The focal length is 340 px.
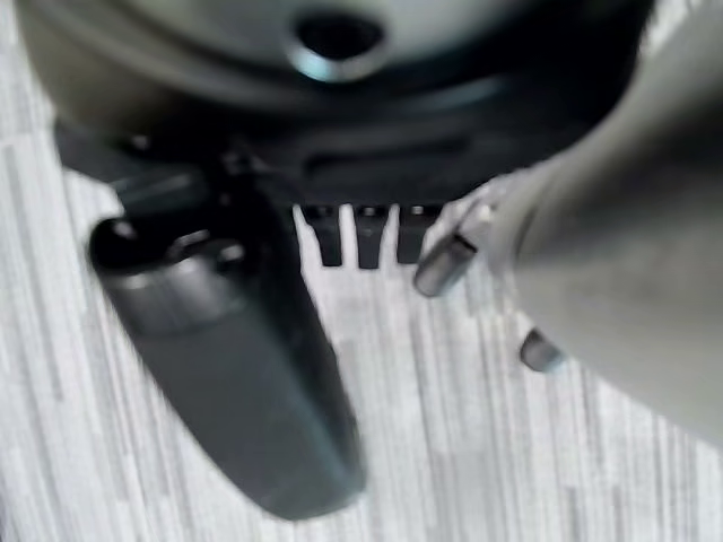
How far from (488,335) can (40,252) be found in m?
0.84

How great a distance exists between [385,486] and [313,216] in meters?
0.67

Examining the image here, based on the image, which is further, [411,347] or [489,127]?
[411,347]

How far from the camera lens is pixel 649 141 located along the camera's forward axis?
0.10 meters

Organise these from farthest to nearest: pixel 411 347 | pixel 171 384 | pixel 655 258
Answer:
1. pixel 411 347
2. pixel 655 258
3. pixel 171 384

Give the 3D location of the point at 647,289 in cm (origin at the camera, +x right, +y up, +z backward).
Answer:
(8.1, -0.2, -9.6)

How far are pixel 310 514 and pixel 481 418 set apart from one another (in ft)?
1.91

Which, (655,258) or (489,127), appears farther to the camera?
(655,258)

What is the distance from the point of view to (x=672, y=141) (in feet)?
0.28

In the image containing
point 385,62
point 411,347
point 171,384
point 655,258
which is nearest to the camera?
point 385,62

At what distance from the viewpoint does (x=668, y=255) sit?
8.6cm

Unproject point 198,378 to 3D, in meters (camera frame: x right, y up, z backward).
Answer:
(-0.032, -0.019, -0.067)

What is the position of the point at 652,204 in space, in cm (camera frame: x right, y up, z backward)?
(7.8, 2.1, -9.1)

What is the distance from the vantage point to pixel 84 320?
658 millimetres

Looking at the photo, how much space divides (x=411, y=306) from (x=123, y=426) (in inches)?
24.57

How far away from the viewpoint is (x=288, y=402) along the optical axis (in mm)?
74

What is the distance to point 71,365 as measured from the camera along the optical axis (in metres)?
0.68

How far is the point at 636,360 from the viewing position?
11.2cm

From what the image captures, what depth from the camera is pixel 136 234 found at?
61mm

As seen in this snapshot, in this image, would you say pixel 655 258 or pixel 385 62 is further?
pixel 655 258

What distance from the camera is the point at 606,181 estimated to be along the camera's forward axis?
0.377 feet

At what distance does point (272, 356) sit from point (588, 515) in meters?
0.77

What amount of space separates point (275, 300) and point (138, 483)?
0.88 metres
